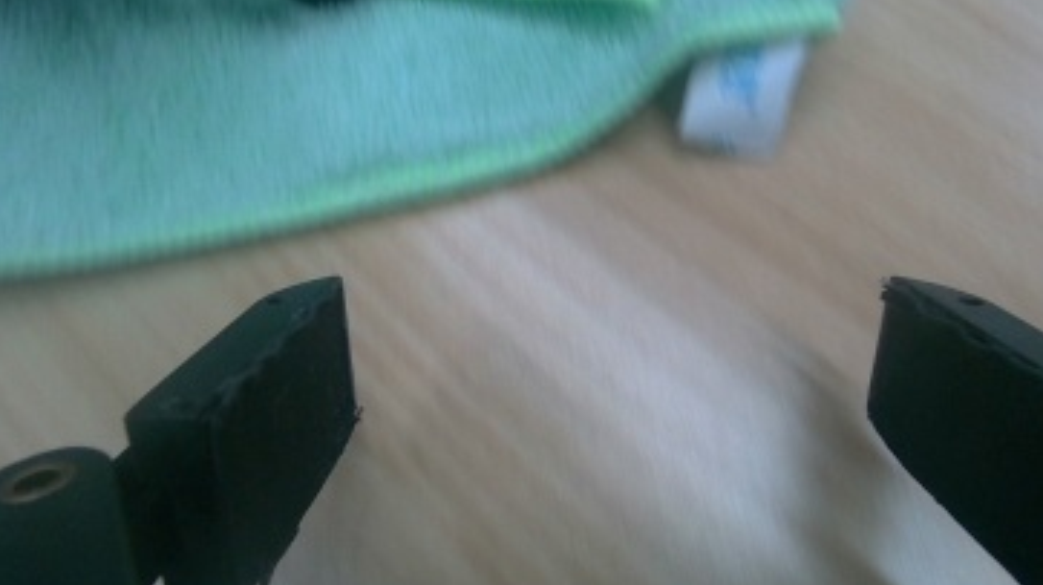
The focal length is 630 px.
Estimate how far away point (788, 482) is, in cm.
10.4
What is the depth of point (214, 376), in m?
0.065
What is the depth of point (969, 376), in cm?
7.2
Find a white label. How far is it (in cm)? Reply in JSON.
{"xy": [736, 96], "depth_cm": 13.3}
